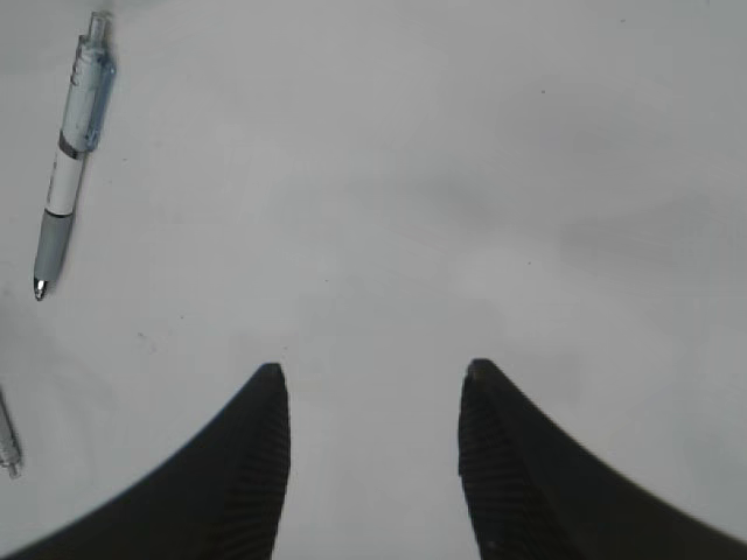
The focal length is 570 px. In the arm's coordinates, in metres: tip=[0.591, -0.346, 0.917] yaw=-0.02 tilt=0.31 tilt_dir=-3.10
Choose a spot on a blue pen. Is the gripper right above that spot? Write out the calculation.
Blue pen: at (71, 152)
Spot straight below the gripper: (457, 194)
Error right in the image ~ -0.174 m
Error up in the image ~ 0.006 m
Image right, in the arm's axes = (cos(yaw), sin(yaw)) = (cos(-0.02), sin(-0.02)) = (1.000, -0.020)
Image up, in the arm's axes = (-sin(yaw), cos(yaw)) = (0.020, 1.000)
Move = error right * image right + error up * image up = -0.174 * (1.000, -0.020) + 0.006 * (0.020, 1.000) = (-0.174, 0.009) m
Target = tip + move = (0.591, -0.346) + (-0.174, 0.009) = (0.417, -0.337) m
Distance to move = sqrt((-0.174)**2 + 0.009**2) = 0.174 m
Lined up (within 0.02 m)? 0.174 >= 0.02, so no
